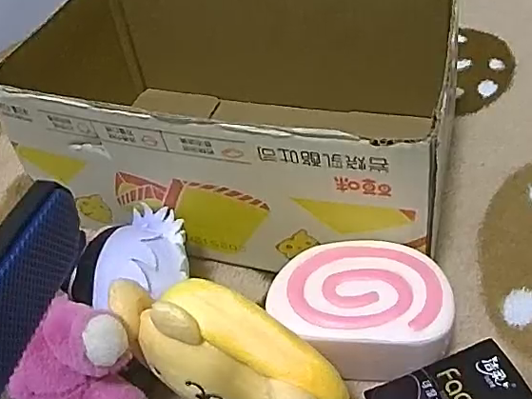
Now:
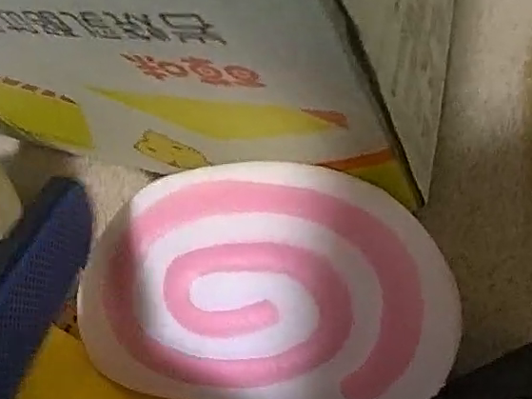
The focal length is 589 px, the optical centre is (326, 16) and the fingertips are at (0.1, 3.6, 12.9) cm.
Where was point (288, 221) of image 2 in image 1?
[383, 261]
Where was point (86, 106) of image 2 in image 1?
[271, 205]
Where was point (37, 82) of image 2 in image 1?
[242, 190]
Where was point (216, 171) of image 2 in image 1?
[344, 242]
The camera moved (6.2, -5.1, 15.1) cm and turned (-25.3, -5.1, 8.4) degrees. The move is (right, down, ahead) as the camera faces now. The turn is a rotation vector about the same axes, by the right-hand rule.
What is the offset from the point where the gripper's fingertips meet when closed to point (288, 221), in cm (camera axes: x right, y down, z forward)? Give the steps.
In image 1: (383, 261)
Lens distortion: too large to triangulate
Estimated depth ~ 10.9 cm
Right of the camera ~ -0.7 cm
Down from the camera ~ 4.0 cm
Offset = (right, down, depth) - fingertips = (-0.7, 4.0, 10.9) - (0.1, 3.6, 12.9) = (-0.8, 0.4, -2.0) cm
If I closed now, would that point be between the fingertips? yes
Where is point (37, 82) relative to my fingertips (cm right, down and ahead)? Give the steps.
In image 1: (242, 190)
Lens distortion: too large to triangulate
Estimated depth ~ 12.4 cm
Right of the camera ~ -6.7 cm
Down from the camera ~ 1.5 cm
Offset = (right, down, depth) - fingertips = (-6.7, 1.5, 12.4) - (0.1, 3.6, 12.9) = (-6.8, -2.1, -0.5) cm
If I closed now, would that point be between the fingertips? no
